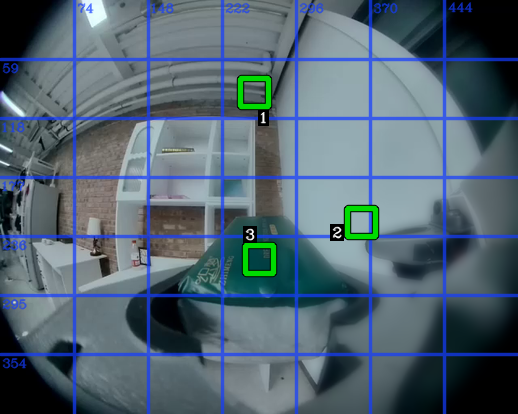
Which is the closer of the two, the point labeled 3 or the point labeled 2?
the point labeled 3

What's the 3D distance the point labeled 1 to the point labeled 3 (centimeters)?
~178.3 centimeters

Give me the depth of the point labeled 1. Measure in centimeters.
~115.9 centimeters

